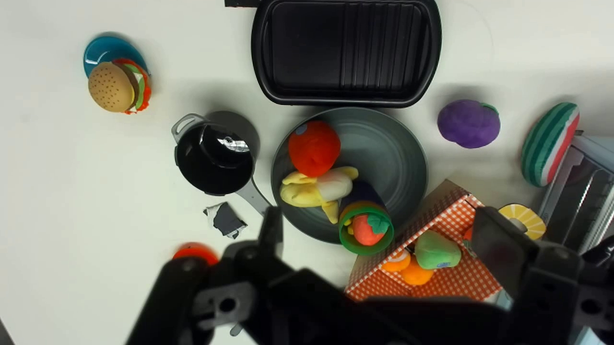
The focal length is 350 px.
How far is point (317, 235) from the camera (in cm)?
61.5
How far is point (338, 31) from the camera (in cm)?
49.0
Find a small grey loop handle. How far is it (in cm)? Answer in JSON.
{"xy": [197, 119], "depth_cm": 49.2}
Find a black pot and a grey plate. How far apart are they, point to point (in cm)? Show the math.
Black pot: pixel (216, 137), depth: about 57.3 cm
Grey plate: pixel (380, 145), depth: about 56.3 cm
Offset in the image plane: about 26.5 cm
Depth offset = 57.3 - 56.3 = 1.0 cm
Distance = sqrt(offset in the image plane^2 + depth offset^2) = sqrt(26.5^2 + 1.0^2) = 26.5 cm
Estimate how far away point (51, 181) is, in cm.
63.8
